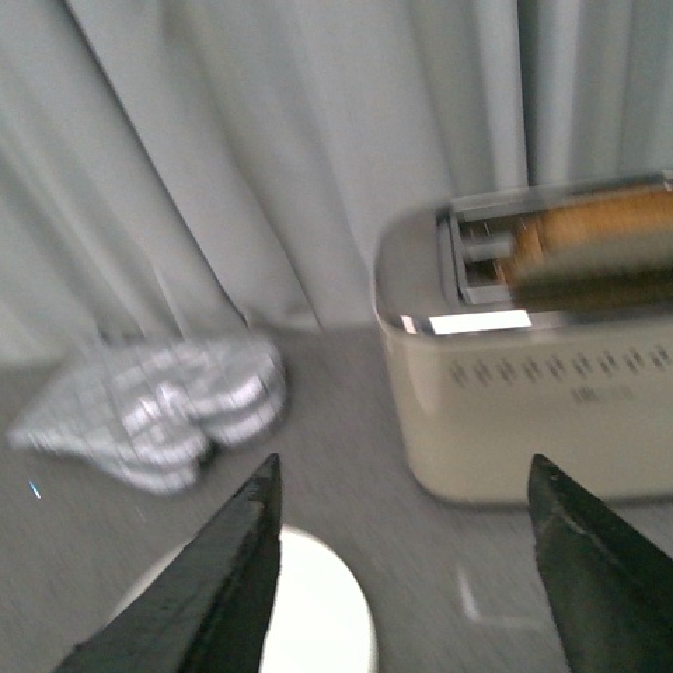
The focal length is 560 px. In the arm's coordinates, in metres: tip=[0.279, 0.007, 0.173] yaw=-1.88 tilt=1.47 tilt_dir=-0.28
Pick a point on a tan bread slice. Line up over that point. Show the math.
Tan bread slice: pixel (628, 226)
Going straight down, the gripper lands: below the picture
Gap right in the picture ≈ 0.109 m
Gap up in the picture ≈ 0.166 m
Picture right, in the arm's axes = (cos(yaw), sin(yaw)) = (cos(-1.88), sin(-1.88)) = (-0.304, -0.953)
Picture up, in the arm's axes = (-sin(yaw), cos(yaw)) = (0.953, -0.304)
Move = gap right · picture right + gap up · picture up = 0.109 · (-0.304, -0.953) + 0.166 · (0.953, -0.304) = (0.125, -0.154) m
Goal = tip + move = (0.279, 0.007) + (0.125, -0.154) = (0.404, -0.147) m
Distance to move = √(0.125² + (-0.154)²) = 0.198 m
Lined up already (within 0.02 m)? 0.198 ≥ 0.02, so no
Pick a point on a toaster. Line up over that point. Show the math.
Toaster: pixel (586, 400)
Going straight down, the gripper lands: below the picture
Gap right in the picture ≈ 0.092 m
Gap up in the picture ≈ 0.169 m
Picture right, in the arm's axes = (cos(yaw), sin(yaw)) = (cos(-1.88), sin(-1.88)) = (-0.304, -0.953)
Picture up, in the arm's axes = (-sin(yaw), cos(yaw)) = (0.953, -0.304)
Move = gap right · picture right + gap up · picture up = 0.092 · (-0.304, -0.953) + 0.169 · (0.953, -0.304) = (0.133, -0.139) m
Goal = tip + move = (0.279, 0.007) + (0.133, -0.139) = (0.412, -0.132) m
Distance to move = √(0.133² + (-0.139)²) = 0.192 m
Lined up already (within 0.02 m)? 0.192 ≥ 0.02, so no
